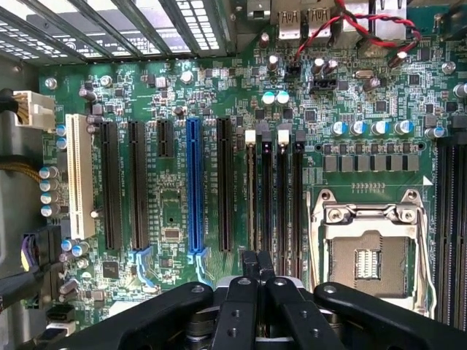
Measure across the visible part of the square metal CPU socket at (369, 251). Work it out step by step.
Real size ≈ 7.4 cm
Endpoints: (311, 251), (427, 251)
Size in pixels = 427 - 311 = 116 px
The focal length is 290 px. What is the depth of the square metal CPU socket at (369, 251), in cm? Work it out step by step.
Distance from the camera = focal length * real size / size in pixels = 290 * 7.4 / 116 = 18.5 cm
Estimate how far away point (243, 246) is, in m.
0.200
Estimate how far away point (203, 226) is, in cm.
20.0
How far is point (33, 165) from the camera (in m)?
0.203
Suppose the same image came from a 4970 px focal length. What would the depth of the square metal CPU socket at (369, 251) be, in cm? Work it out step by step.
Distance from the camera = focal length * real size / size in pixels = 4970 * 7.4 / 116 = 317.1 cm
